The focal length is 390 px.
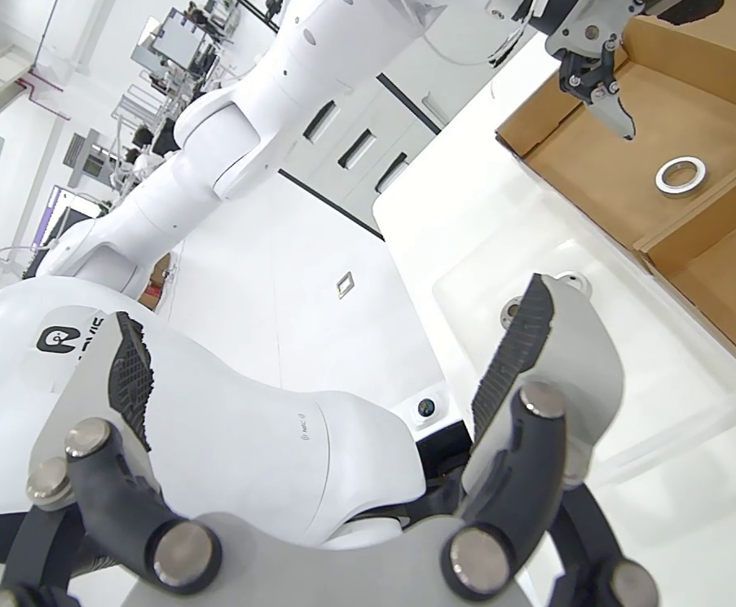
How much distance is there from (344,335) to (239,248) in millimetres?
2154

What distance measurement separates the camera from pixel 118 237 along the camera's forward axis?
0.486 m

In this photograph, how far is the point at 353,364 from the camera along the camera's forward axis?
193.1 cm

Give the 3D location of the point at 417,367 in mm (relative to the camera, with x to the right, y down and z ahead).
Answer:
(173, 254, 1579)

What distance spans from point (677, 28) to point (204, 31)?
4475 mm

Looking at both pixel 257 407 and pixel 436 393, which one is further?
pixel 436 393

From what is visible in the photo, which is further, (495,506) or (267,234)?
(267,234)

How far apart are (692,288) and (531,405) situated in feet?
1.528

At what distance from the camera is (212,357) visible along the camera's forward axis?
513 millimetres

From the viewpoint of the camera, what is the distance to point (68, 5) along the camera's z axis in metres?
3.794

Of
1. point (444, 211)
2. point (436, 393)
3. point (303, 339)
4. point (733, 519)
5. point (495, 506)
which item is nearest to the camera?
point (495, 506)

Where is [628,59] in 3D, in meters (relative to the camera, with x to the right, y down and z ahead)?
(0.389, -0.367, 0.575)

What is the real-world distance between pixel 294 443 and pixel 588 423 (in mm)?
465

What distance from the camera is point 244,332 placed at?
294.4cm

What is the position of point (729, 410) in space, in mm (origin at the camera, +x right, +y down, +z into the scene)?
(333, 99, 368)

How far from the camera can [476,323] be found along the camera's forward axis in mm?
612

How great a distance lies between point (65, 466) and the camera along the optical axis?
73mm

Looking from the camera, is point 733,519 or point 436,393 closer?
point 733,519

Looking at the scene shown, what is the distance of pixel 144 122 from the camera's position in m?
3.914

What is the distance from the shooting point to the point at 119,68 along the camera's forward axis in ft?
14.043

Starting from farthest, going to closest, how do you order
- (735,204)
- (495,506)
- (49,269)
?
(49,269) > (735,204) > (495,506)

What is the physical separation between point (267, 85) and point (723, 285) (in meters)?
0.523

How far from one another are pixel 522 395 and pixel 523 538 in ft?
0.083
